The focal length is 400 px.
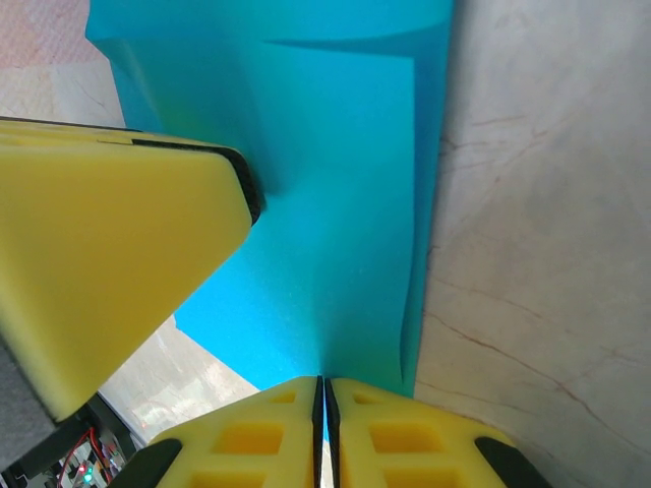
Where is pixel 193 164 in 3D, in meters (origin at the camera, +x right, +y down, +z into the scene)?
(-0.019, -0.012, 0.061)

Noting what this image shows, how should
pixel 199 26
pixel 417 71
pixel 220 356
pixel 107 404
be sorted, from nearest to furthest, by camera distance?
pixel 417 71 < pixel 199 26 < pixel 220 356 < pixel 107 404

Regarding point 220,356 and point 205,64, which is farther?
point 220,356

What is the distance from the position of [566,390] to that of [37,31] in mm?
170

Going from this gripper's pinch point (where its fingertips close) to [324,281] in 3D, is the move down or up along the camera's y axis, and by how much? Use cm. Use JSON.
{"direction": "up", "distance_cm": 2.8}

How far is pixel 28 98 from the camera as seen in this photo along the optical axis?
0.159m

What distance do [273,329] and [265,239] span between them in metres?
0.026

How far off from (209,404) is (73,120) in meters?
0.116

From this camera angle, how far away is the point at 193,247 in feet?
0.200

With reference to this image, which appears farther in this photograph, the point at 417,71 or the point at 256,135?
the point at 256,135

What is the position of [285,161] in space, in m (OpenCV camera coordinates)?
(-0.006, -0.015, 0.071)

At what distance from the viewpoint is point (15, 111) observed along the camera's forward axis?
0.587ft

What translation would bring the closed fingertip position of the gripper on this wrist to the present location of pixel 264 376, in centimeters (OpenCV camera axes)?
(-1.7, 0.2, 2.1)

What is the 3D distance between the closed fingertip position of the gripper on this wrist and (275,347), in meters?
0.019

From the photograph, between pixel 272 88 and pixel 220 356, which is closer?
pixel 272 88

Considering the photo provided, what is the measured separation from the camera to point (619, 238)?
4.3 centimetres

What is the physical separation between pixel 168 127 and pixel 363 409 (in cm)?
7.6

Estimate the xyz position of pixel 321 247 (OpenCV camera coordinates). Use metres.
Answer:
(0.000, 0.000, 0.074)

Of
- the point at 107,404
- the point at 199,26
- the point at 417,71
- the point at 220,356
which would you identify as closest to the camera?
the point at 417,71

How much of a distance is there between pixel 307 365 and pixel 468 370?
4.2cm

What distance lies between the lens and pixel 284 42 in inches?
2.39

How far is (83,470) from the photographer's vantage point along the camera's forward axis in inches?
15.38

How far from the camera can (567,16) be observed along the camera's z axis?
0.129 ft

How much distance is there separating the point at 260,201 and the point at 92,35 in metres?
0.066

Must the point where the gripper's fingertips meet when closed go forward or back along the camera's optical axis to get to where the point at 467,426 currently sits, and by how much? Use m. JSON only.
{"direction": "back", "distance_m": 0.027}

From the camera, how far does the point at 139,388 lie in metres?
0.230

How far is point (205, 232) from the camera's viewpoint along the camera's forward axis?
6.3cm
